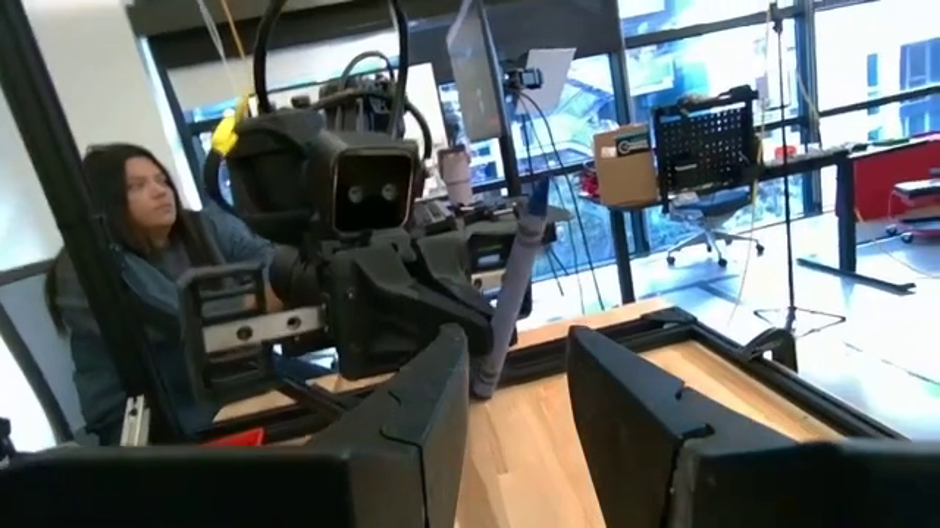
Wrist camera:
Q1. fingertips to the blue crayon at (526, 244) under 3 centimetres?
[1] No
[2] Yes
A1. [1] No

